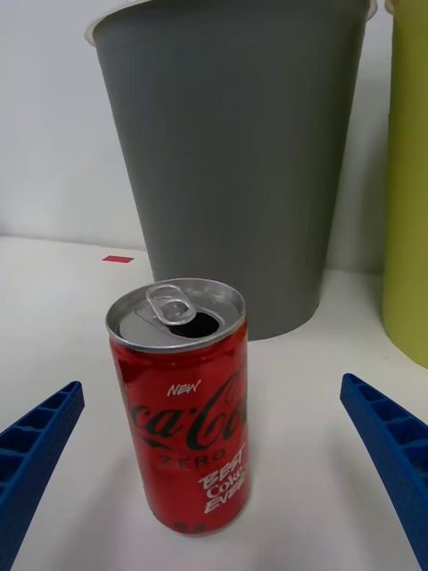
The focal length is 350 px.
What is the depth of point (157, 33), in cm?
19.0
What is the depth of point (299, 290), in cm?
28.4
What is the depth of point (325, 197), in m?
0.259
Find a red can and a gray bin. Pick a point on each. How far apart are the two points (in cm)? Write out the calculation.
Red can: at (182, 366), depth ≈ 11.3 cm
Gray bin: at (236, 144), depth ≈ 21.5 cm
Difference in the image plane ≈ 11.6 cm
Depth difference = 21.5 - 11.3 = 10.2 cm
Straight-line distance = √(difference in the image plane² + depth difference²) = √(11.6² + 10.2²) = 15.4 cm
